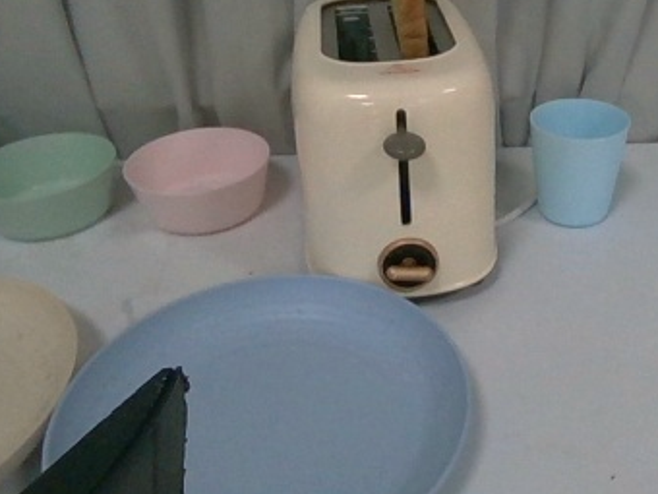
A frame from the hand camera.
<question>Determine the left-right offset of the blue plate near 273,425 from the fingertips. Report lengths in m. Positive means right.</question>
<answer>-0.085</answer>
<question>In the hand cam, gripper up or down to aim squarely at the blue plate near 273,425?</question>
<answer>down</answer>
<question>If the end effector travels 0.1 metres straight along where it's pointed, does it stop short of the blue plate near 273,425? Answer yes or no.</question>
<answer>Yes.</answer>
